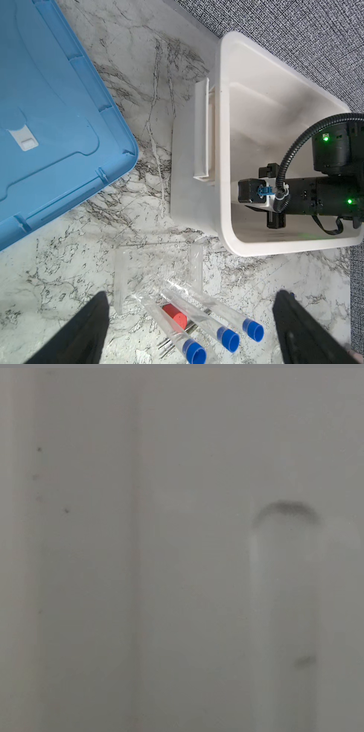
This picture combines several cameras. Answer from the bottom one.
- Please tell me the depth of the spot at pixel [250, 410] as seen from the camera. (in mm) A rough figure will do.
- The depth at the spot at pixel [250, 410] is 94 mm.
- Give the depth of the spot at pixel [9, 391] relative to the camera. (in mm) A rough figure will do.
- Along the camera's viewing axis, the spot at pixel [9, 391] is 101 mm out.
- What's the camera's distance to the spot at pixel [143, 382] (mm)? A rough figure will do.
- The spot at pixel [143, 382] appears at a camera distance of 97 mm.
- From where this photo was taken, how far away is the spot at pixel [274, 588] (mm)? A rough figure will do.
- The depth of the spot at pixel [274, 588] is 97 mm.
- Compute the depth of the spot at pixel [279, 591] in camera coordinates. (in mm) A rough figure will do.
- The distance between the camera and the spot at pixel [279, 591] comes out to 97 mm.
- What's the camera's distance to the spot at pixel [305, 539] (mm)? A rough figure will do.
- Measured from the camera, the spot at pixel [305, 539] is 96 mm away.
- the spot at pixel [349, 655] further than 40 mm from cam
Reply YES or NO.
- YES
